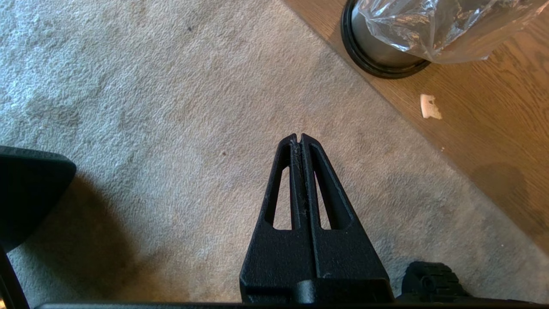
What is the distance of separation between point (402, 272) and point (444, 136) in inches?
12.87

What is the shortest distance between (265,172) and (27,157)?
0.430 metres

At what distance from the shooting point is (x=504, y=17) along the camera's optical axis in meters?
0.329

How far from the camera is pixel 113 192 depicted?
0.625 meters

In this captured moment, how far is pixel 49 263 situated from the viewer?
635mm

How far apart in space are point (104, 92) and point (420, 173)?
73.3 cm

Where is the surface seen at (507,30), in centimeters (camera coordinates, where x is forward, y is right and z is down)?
(33.3, 28.2, -15.4)

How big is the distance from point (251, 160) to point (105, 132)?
33.0 centimetres

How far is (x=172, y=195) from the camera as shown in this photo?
0.625 meters

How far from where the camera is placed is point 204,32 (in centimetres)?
61.5

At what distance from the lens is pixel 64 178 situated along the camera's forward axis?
0.594 meters

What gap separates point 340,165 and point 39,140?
67.9 cm

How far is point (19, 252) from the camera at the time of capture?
25.04 inches

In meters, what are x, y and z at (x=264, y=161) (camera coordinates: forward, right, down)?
(0.626, -0.021, 0.006)

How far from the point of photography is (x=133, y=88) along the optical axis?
0.617 metres

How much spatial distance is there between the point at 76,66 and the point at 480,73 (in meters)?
0.912

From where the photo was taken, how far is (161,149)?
2.040ft

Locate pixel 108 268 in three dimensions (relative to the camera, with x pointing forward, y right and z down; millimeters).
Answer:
(632, -378, 251)
